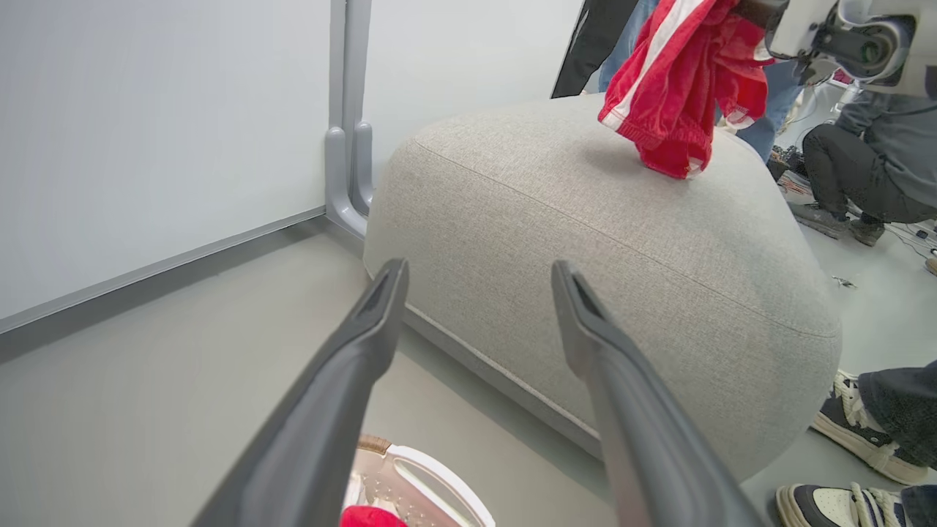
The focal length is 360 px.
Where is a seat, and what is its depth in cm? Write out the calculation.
Position in the image: (586, 219)
Edges: (418, 132), (822, 401)
Span in pixels = √((822 - 418)² + (401 - 132)²) = 485 px
True span ≈ 50.7 cm
Distance from the camera = focal length × true span / span in pixels = 360 × 50.7 / 485 = 37.6 cm
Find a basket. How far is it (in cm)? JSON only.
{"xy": [432, 483], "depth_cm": 29.7}
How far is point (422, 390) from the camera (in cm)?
52.4
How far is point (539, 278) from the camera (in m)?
0.372
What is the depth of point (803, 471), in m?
0.568
